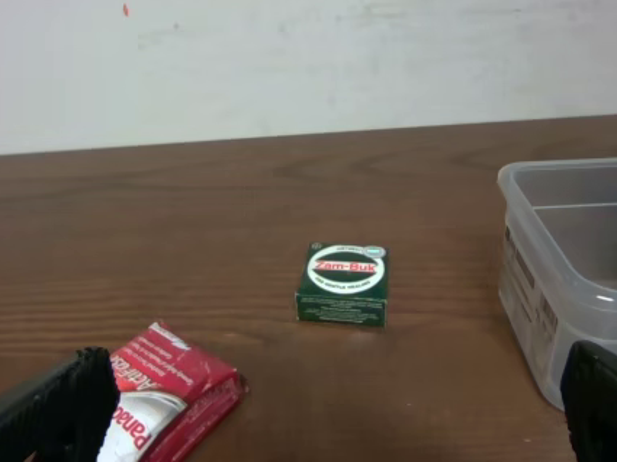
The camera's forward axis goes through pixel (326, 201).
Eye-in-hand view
Taking the point where the gripper's fingers meet when closed as the origin, give the x, y, z location of the red ActiFast packet in millimeters along the camera axes, x right, y down, z forward.
(-77, 64, 153)

